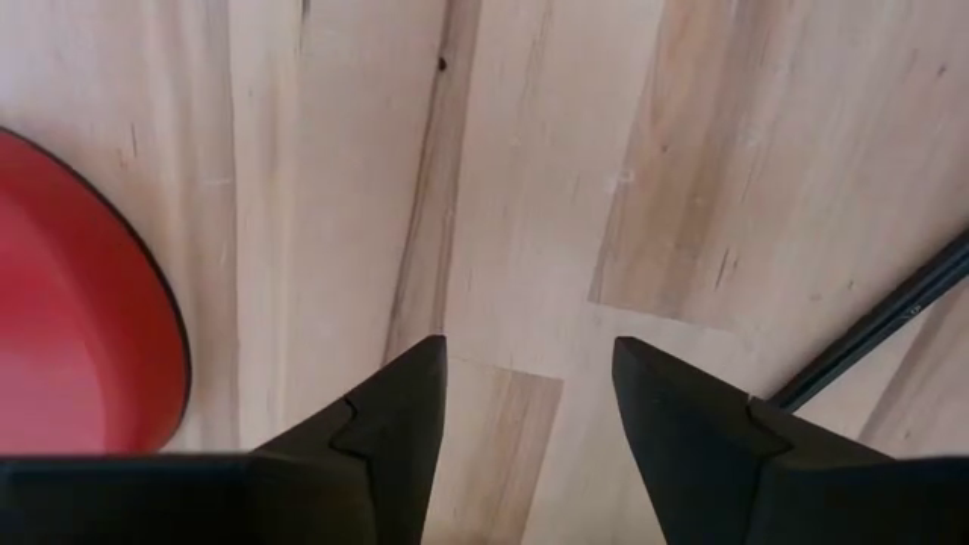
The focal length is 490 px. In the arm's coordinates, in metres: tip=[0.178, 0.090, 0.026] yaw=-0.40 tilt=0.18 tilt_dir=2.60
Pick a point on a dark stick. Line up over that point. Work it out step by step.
Dark stick: pixel (944, 271)
Spot straight below the gripper: (547, 299)
Gap right in the image ~ 0.103 m
Gap up in the image ~ 0.014 m
Image right, in the arm's axes = (cos(yaw), sin(yaw)) = (cos(-0.40), sin(-0.40)) = (0.921, -0.389)
Image up, in the arm's axes = (-sin(yaw), cos(yaw)) = (0.389, 0.921)
Move = gap right * image right + gap up * image up = 0.103 * (0.921, -0.389) + 0.014 * (0.389, 0.921) = (0.100, -0.027) m
New position = tip + move = (0.178, 0.090) + (0.100, -0.027) = (0.278, 0.063) m
Length of the move = sqrt(0.100**2 + (-0.027)**2) = 0.104 m
Lined up before the move (within 0.02 m)? 0.104 >= 0.02, so no
